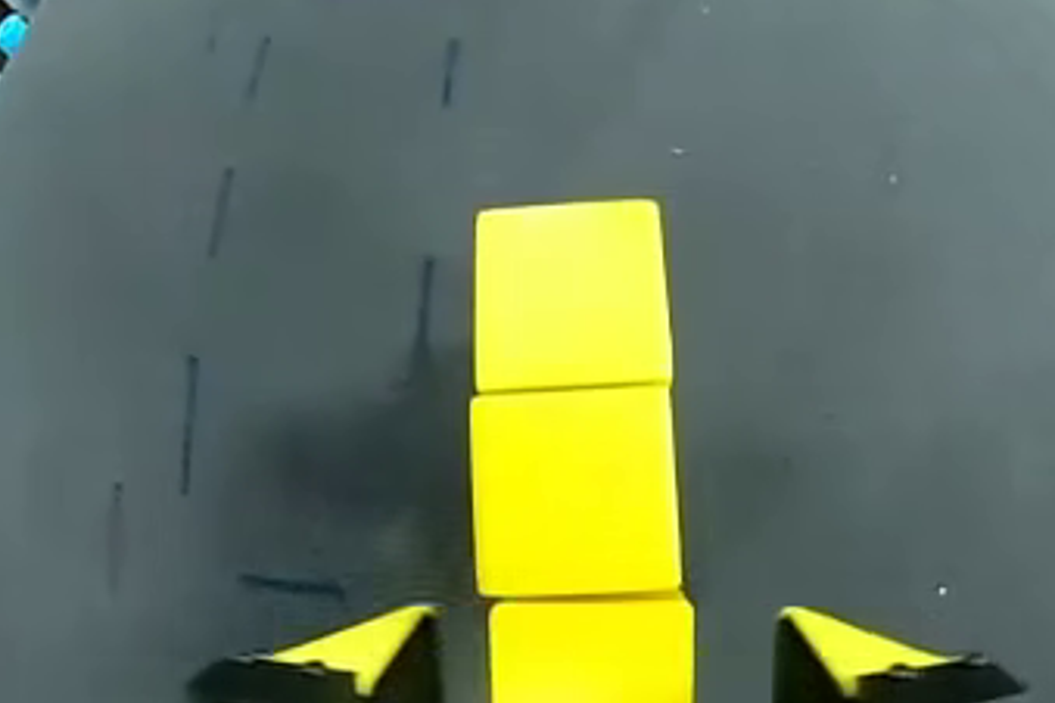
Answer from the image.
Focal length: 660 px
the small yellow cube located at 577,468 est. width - 1.2 inches
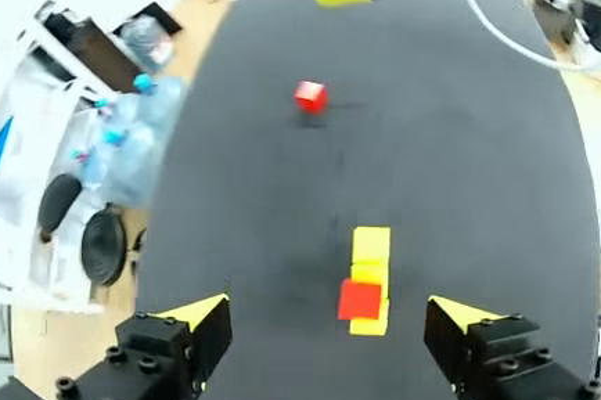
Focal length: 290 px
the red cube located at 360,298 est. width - 1.2 inches
